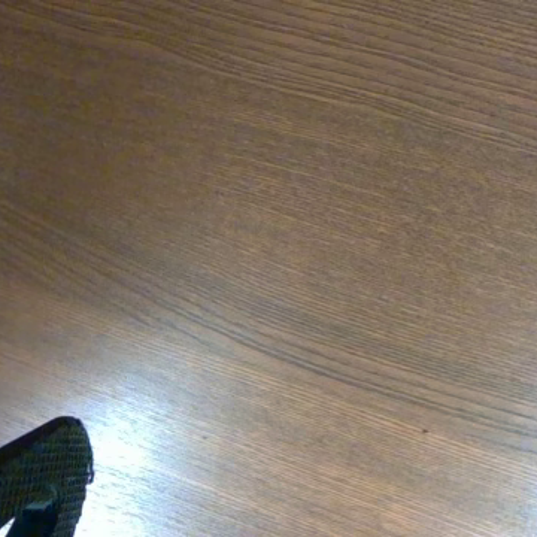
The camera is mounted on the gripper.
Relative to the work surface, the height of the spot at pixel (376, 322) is 0 millimetres.
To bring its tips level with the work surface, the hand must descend 206 millimetres.
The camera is 294 millimetres above the work surface.
